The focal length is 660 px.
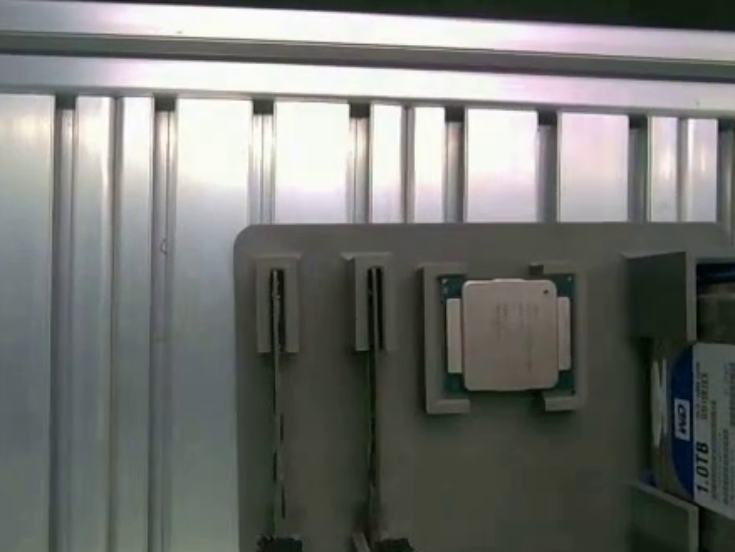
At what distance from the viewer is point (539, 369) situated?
26.0cm

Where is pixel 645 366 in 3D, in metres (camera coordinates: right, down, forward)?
(0.114, 0.038, 0.281)

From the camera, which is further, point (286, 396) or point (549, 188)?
point (549, 188)

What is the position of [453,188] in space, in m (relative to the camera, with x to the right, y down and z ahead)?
(0.036, -0.036, 0.283)

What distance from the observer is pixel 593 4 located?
49.29 inches

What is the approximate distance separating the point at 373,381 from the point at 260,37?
0.480ft

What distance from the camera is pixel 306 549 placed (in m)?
0.254

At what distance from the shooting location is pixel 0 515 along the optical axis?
24.6 cm

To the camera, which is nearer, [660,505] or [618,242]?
[660,505]

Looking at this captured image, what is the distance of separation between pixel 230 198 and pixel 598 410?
0.569ft

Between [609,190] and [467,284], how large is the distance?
3.25 inches

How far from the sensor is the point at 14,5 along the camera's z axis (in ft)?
0.846

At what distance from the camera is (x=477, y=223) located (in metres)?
0.276

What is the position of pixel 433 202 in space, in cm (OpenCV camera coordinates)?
(2.7, -3.0, 28.1)

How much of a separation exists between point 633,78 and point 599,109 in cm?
2.9

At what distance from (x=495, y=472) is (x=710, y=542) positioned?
7.7cm

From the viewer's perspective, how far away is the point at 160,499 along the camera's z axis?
0.256 meters

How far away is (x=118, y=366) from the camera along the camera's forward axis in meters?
0.258

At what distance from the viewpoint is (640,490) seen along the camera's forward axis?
0.271 metres

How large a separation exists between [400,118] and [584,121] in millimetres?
79

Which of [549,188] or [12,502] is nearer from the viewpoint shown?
[12,502]
